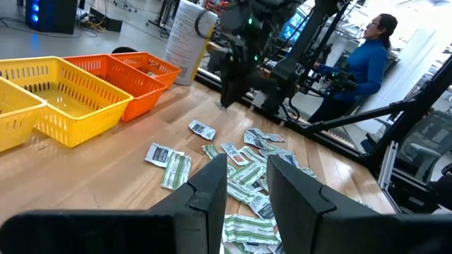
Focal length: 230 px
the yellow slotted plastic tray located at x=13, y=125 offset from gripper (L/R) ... Left 24 cm
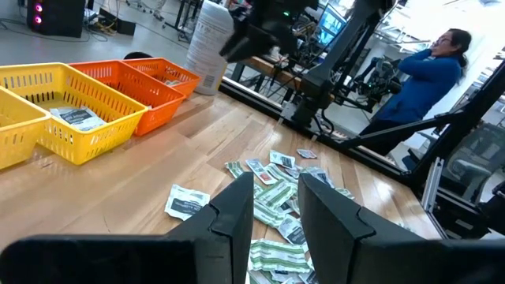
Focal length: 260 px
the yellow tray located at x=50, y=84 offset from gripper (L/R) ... Left 30 cm
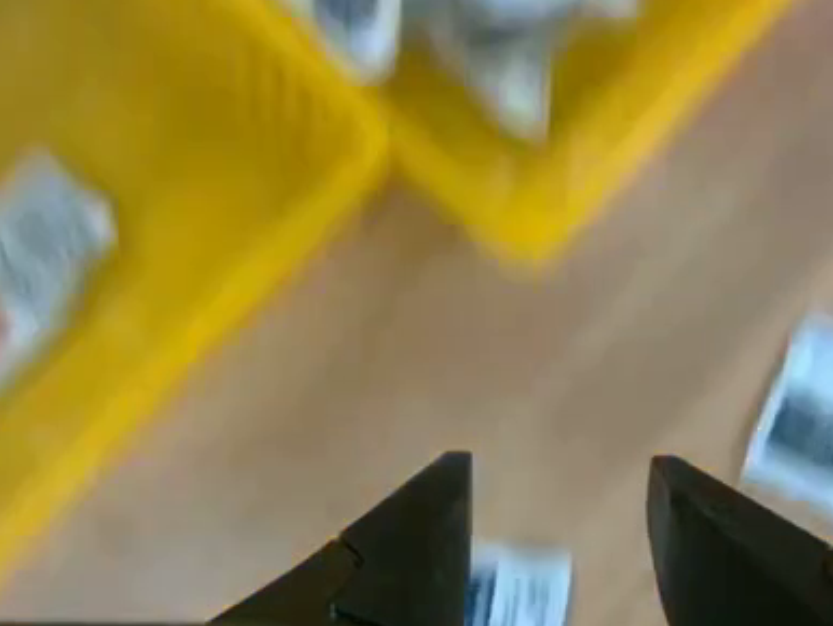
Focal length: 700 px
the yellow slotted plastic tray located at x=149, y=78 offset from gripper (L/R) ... Left 10 cm
